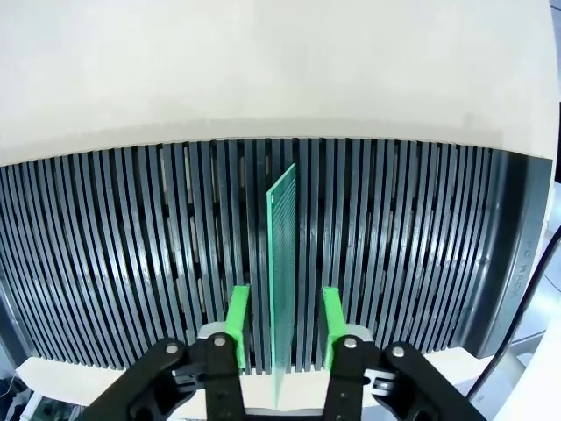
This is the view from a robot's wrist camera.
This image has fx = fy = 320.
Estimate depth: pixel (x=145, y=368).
8.6 cm
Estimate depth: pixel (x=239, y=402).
7.5 cm
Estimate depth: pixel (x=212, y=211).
18.5 cm
